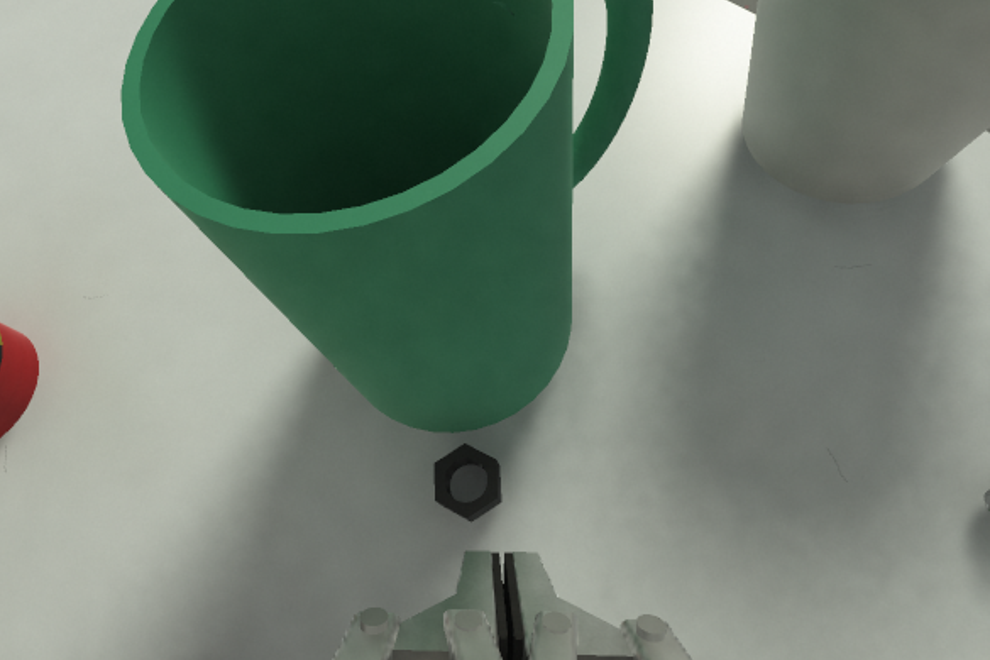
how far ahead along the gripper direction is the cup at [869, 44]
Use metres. Approx. 0.027 metres
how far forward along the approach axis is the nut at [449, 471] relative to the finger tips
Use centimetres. Approx. 3.9 centimetres
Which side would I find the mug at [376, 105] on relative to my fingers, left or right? Left
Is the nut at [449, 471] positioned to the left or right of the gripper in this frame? Left
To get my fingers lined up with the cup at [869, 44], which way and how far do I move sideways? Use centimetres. Right 7.5 centimetres
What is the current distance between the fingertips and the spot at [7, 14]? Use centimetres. Approx. 32.2 centimetres
